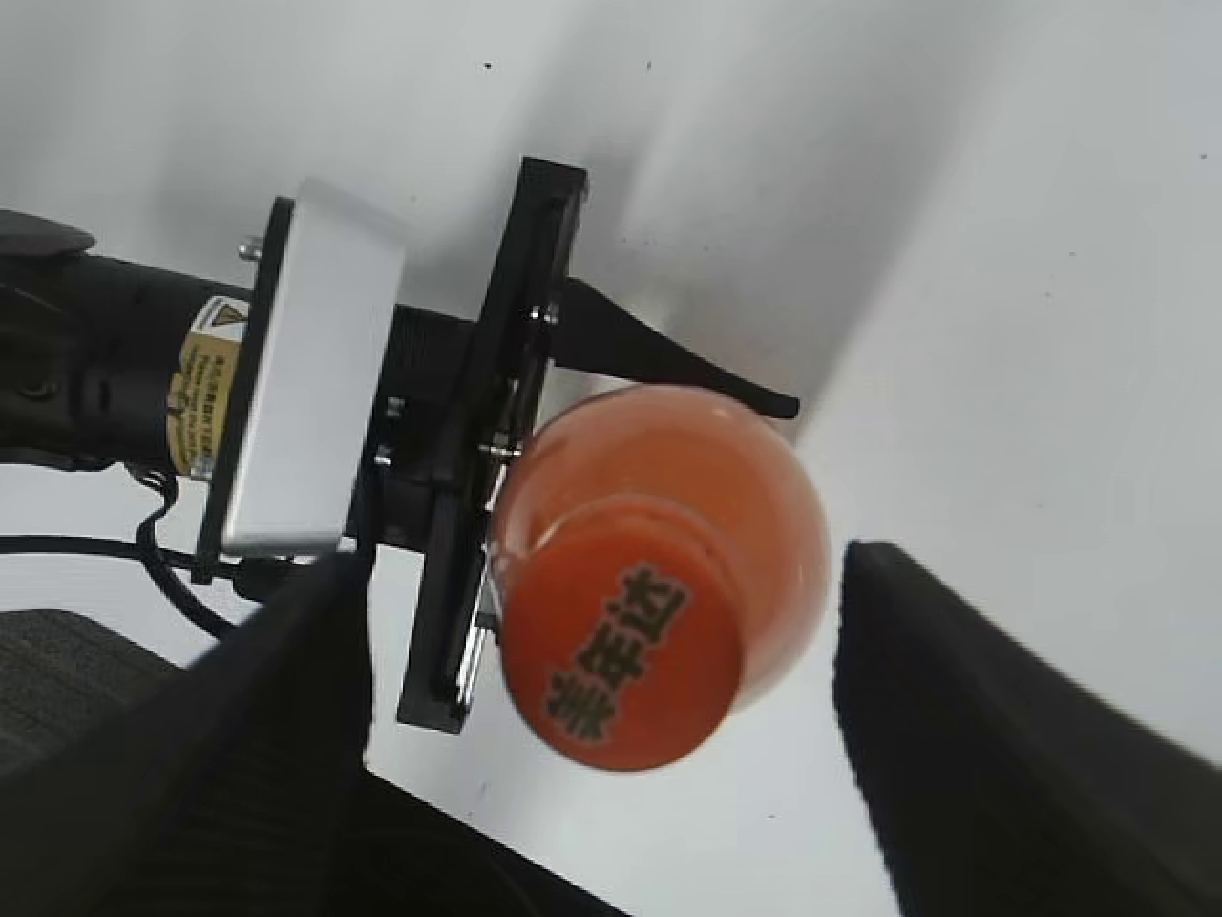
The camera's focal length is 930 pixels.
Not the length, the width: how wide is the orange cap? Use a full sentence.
The real-world width of the orange cap is close to 2.8 centimeters.
